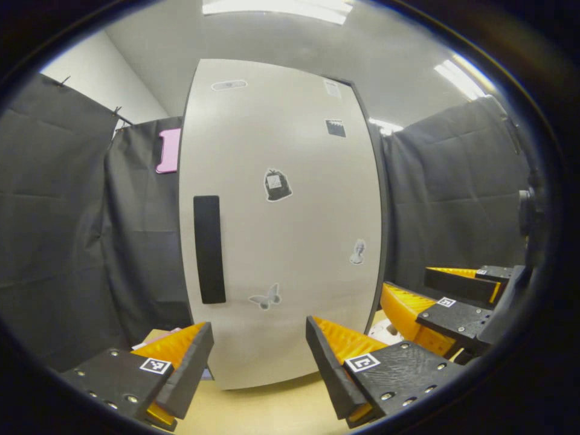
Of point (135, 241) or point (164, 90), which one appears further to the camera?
point (164, 90)

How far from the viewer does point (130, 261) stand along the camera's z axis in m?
0.66

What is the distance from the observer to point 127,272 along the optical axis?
64.2cm

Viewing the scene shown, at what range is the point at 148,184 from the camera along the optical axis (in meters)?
0.77

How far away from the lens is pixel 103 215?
2.048ft

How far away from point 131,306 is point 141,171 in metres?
0.81

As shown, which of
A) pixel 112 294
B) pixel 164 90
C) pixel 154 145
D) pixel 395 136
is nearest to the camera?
pixel 112 294

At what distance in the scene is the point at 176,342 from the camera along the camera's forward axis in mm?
86

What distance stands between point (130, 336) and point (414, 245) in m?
1.60

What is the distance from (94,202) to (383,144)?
168.1 centimetres

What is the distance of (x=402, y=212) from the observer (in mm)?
913

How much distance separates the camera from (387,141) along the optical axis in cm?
104.4

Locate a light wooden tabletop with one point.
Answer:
[260,411]

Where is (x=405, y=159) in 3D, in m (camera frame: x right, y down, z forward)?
(0.720, -0.387, 0.973)

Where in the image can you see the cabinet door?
(284, 199)

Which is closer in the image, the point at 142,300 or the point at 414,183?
the point at 142,300

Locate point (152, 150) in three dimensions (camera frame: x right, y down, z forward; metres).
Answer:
(-0.730, -0.430, 0.800)

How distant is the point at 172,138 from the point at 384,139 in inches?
50.44

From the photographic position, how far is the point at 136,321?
610mm
